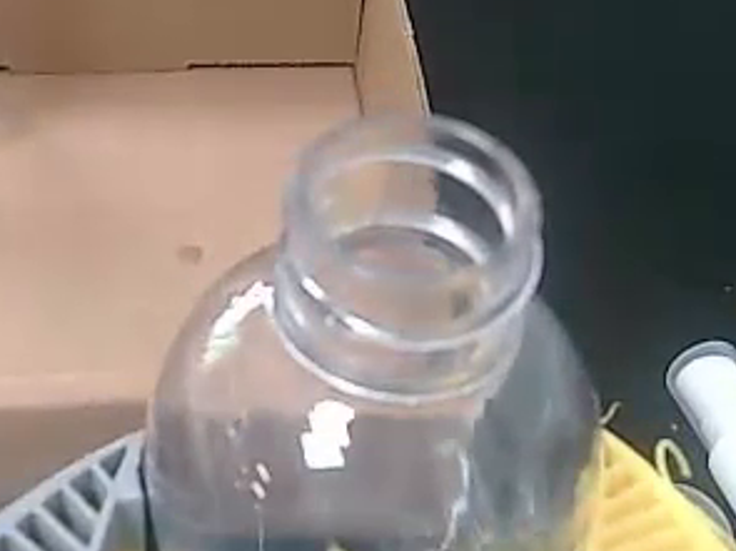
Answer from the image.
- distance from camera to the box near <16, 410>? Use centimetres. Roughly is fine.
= 20
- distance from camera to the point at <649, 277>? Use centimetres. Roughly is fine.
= 30
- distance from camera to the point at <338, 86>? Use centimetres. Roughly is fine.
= 33
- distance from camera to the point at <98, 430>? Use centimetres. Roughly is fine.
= 21
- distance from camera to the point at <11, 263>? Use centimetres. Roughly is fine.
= 28
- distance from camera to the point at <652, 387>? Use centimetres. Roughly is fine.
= 28
